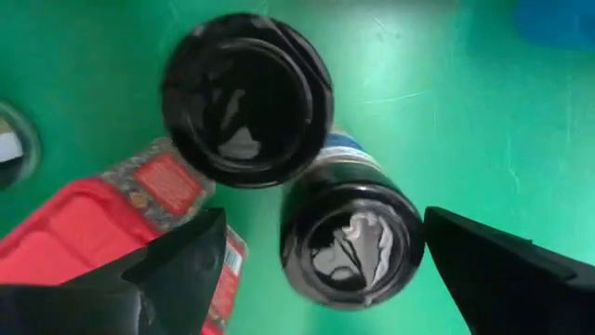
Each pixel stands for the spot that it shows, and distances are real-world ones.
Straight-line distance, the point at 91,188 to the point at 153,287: 5.9 centimetres.
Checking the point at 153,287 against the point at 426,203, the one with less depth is the point at 153,287.
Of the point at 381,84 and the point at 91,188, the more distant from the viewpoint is the point at 381,84.
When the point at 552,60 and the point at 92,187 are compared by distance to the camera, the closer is the point at 92,187.
